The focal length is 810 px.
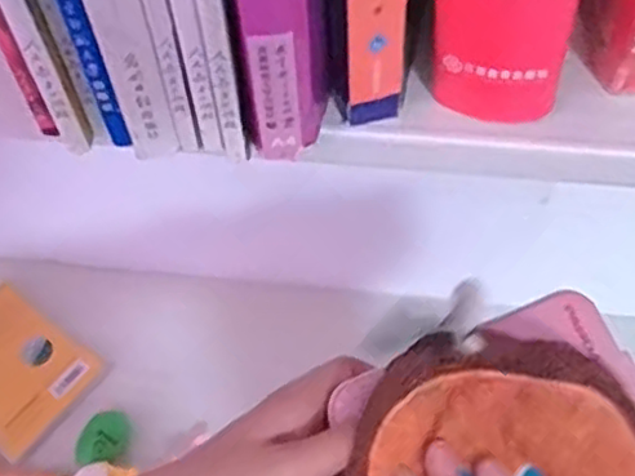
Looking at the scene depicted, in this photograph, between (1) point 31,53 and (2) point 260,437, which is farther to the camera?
(2) point 260,437

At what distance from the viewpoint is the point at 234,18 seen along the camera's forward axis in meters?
0.208

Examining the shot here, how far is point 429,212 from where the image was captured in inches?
26.16

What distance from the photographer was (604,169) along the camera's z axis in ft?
0.866

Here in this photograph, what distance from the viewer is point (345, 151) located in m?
0.271

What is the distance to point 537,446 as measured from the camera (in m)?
0.345

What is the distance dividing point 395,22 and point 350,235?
1.528 feet

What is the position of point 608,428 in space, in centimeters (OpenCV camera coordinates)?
(12.1, 8.0, 33.8)

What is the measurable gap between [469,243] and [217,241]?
0.225m

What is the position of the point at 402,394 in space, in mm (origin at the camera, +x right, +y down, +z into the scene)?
(36, 66, 344)

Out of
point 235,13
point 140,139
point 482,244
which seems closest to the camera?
point 235,13

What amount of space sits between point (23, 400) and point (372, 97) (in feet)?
1.919

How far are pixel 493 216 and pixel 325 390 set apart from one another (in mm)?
335

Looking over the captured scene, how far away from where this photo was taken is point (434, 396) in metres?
0.354

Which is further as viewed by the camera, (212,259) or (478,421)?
(212,259)

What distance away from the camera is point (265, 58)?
21.9cm

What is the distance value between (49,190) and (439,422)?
0.486 meters

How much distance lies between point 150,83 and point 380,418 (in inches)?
7.05

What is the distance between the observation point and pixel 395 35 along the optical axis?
23.7 centimetres

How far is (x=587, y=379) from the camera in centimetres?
33.6

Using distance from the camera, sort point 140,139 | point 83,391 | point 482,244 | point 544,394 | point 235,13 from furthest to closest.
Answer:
1. point 83,391
2. point 482,244
3. point 544,394
4. point 140,139
5. point 235,13

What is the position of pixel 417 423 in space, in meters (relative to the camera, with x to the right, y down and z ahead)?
(0.043, 0.079, 0.348)

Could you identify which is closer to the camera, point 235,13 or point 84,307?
point 235,13
